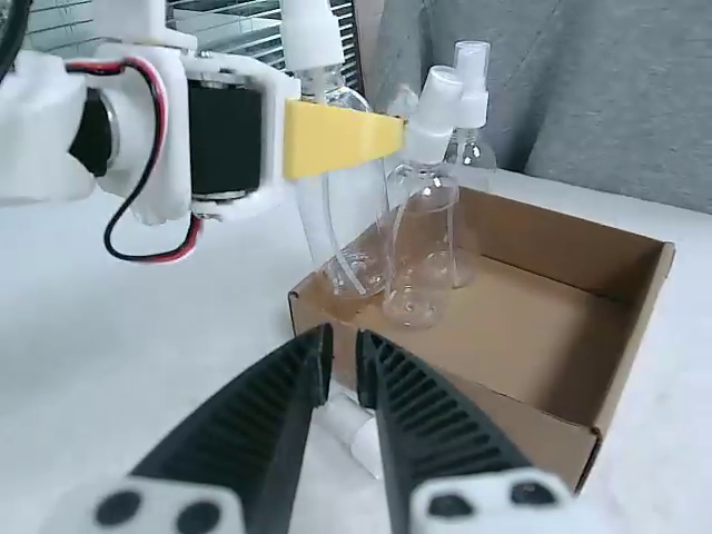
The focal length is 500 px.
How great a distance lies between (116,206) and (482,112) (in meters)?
0.333

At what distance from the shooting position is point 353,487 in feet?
0.734

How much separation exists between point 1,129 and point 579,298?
0.989 ft

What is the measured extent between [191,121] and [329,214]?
82mm

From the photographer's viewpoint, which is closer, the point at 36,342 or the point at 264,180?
the point at 264,180

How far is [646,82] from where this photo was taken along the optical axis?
364 millimetres

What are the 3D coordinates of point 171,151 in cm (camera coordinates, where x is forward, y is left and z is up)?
(14.1, 5.5, 3.2)

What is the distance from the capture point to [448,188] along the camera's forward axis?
0.261 m

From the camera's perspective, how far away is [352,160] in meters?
0.186

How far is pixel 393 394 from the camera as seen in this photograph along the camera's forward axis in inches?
4.22

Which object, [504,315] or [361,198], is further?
[504,315]

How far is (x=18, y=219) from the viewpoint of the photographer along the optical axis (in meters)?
0.423

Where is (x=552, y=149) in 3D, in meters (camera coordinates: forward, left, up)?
(0.429, -0.158, 0.100)

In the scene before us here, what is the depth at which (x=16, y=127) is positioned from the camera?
117 millimetres

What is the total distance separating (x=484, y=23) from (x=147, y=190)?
36.6cm

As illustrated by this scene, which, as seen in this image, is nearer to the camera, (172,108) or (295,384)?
(295,384)

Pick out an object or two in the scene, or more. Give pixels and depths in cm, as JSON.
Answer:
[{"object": "box", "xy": [556, 335], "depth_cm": 29.3}]

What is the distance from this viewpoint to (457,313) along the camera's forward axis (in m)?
0.310
